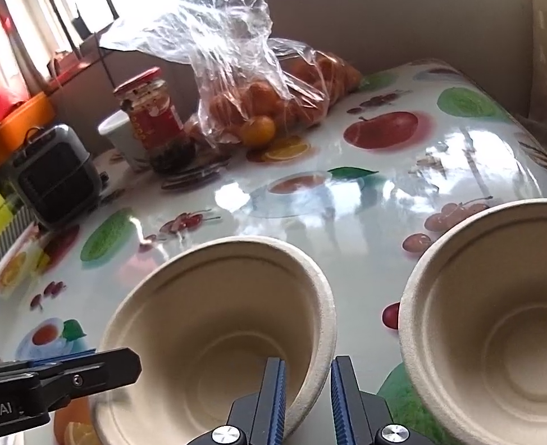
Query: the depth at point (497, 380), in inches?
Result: Relative to the camera, point (497, 380) sits at a depth of 4.8 inches.
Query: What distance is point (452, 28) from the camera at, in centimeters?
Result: In this image, the depth of point (452, 28) is roughly 46.1 centimeters.
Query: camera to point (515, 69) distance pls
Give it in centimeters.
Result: Relative to the camera, point (515, 69) sits at a depth of 46.6 centimeters.
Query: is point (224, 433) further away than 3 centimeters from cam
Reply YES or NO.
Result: YES
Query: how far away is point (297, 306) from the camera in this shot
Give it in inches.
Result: In camera coordinates, point (297, 306) has a depth of 6.2 inches.
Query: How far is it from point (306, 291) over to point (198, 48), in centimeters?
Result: Going straight from point (306, 291) to point (198, 48) covers 38.6 centimeters.
